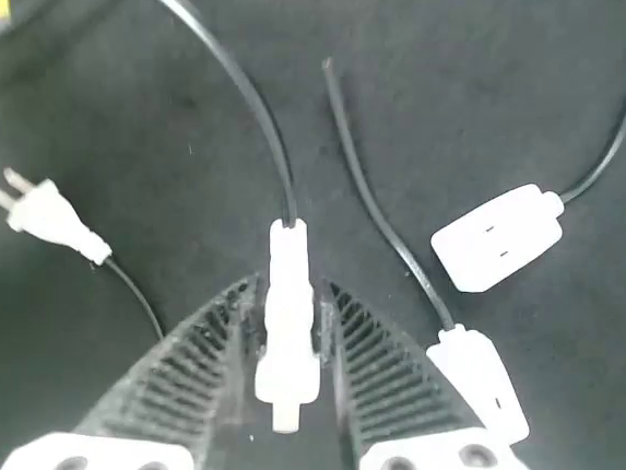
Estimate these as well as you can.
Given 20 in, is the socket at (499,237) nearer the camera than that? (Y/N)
Y

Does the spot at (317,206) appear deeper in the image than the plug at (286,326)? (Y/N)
Y

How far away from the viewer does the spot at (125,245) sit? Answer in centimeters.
22.4 cm

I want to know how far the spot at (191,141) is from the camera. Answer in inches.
8.7 in

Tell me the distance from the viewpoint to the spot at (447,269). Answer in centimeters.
22.1 cm

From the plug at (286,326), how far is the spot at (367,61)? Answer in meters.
0.146 m

